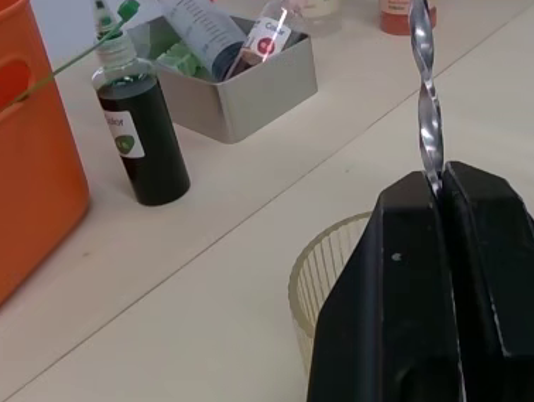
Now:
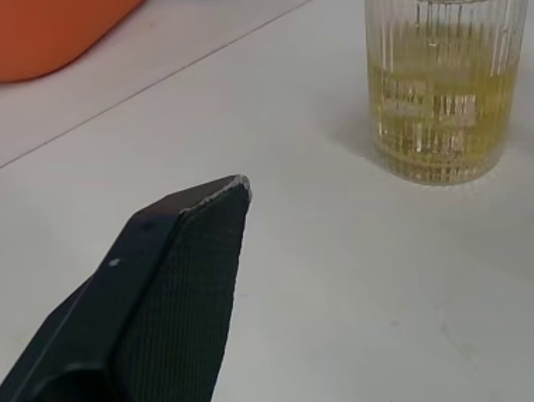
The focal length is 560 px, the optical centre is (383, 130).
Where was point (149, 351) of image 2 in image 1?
on the gripper
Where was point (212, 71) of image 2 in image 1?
[148, 318]
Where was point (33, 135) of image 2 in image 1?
out of view
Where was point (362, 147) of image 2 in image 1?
out of view
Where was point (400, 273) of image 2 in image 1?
out of view
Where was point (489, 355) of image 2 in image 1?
out of view
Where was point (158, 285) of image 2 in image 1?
on the gripper
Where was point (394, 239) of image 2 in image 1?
out of view
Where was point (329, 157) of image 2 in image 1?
out of view
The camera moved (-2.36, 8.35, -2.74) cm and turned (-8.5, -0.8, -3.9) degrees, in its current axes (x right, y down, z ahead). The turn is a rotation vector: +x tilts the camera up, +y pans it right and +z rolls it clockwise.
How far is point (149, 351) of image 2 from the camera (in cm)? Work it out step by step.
In image 1: it moves with the camera, so can't triangulate
Depth by eye: about 6.2 cm
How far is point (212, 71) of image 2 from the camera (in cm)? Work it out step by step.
In image 1: (148, 318)
Lens distortion: small
With the camera's turn undone = (148, 318) rotated by (8.5, 0.8, 3.9) degrees = (156, 213)
Shift in y = 213 - 71 = 142 px
Pixels from centre = 213 - 130 = 83 px
Depth = (focal length * move down - pixels from centre * move ahead) / shift = (560 * 8.35 - 83 * (-2.74)) / 142 = (4676 - (-227.42)) / 142 = 4903.42 / 142 = 34.5 cm
